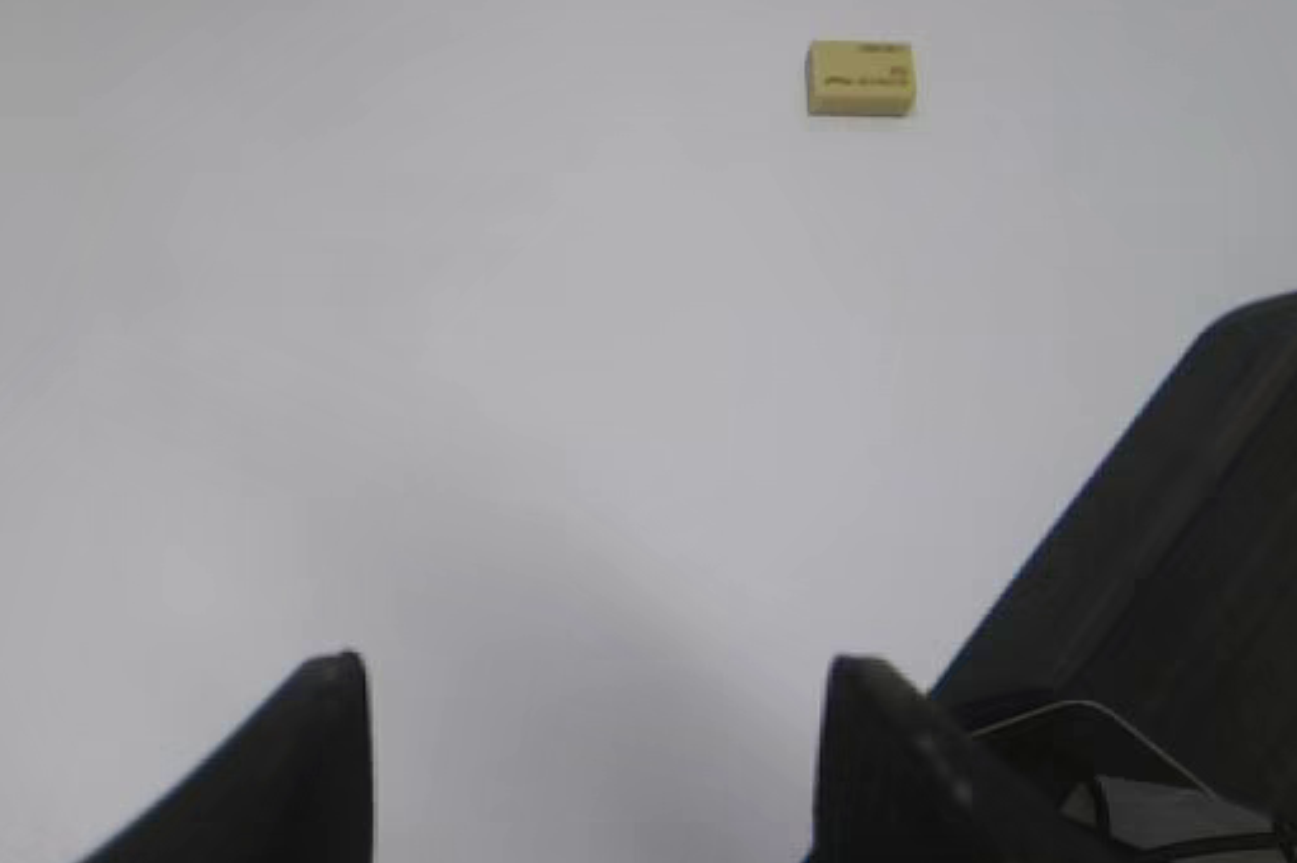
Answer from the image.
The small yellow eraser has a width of 3.3 centimeters.
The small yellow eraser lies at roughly 38.4 centimeters from the camera.
